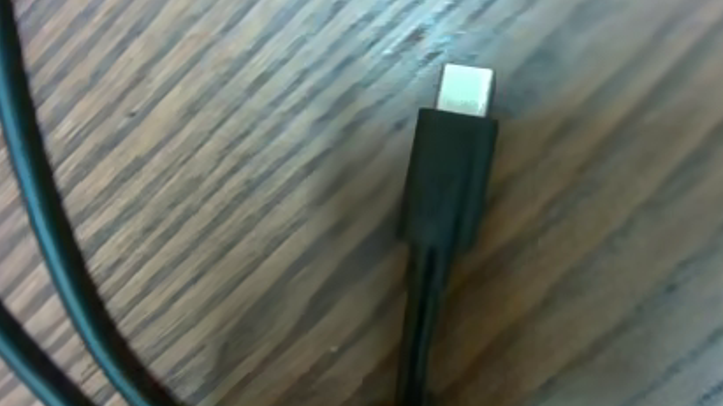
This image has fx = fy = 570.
[INFO] Distance (the worktop near (604, 29), the spot at pixel (113, 369)): 100 mm
[INFO] nearer of the worktop near (604, 29) and the spot at pixel (88, 243): the worktop near (604, 29)
[INFO] the spot at pixel (127, 354) depth from viewpoint: 105 mm
[INFO] range the spot at pixel (424, 20) to the spot at pixel (88, 243): 69 mm
[INFO] dist the spot at pixel (127, 354) to the spot at pixel (74, 287): 15 mm
[INFO] the spot at pixel (113, 369) camera distance: 104 mm
[INFO] range to the spot at pixel (424, 20): 89 mm
[INFO] camera range to the spot at pixel (240, 345): 100 mm
